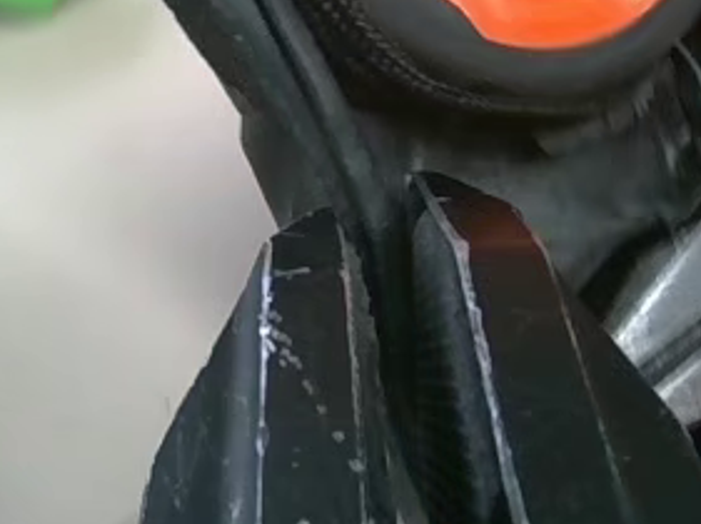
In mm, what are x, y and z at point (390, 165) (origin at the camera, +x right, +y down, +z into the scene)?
(4, -10, 101)

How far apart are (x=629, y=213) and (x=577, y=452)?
0.059 m

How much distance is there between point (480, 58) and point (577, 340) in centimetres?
3.4

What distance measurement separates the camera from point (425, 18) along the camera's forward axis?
0.092 meters

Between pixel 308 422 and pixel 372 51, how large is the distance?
0.138ft

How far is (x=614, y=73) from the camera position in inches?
3.95

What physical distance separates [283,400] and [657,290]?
0.205 feet

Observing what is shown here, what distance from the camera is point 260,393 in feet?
0.215

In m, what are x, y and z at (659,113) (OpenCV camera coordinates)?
(0.037, -0.018, 0.119)

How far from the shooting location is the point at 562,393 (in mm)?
67

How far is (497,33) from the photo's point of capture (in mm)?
95

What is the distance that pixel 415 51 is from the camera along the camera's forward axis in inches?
3.62

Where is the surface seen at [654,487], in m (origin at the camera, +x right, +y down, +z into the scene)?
(0.019, 0.014, 0.063)

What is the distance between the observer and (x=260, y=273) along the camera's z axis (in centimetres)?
7.8

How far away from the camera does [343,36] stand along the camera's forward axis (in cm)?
9.3

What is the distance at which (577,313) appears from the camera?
7.4 centimetres

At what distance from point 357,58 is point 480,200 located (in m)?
0.018
